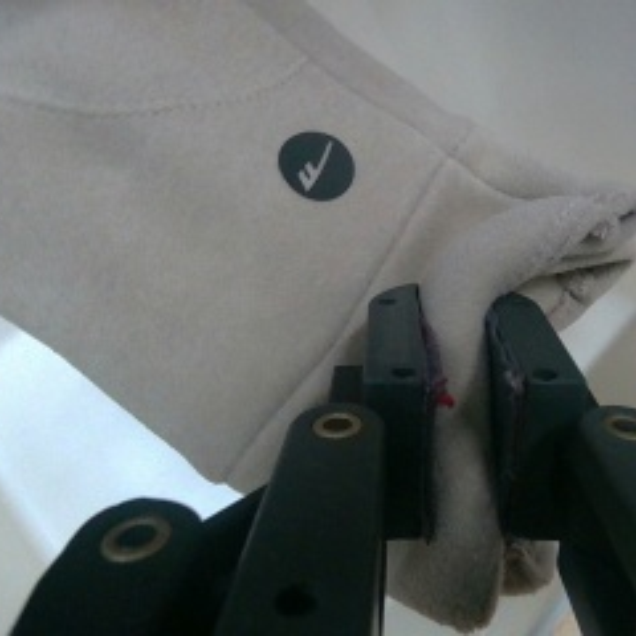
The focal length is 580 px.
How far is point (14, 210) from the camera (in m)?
0.119
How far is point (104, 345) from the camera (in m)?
0.110
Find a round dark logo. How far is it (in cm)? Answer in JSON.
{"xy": [314, 157], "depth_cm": 13.9}
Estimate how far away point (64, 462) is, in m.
0.213
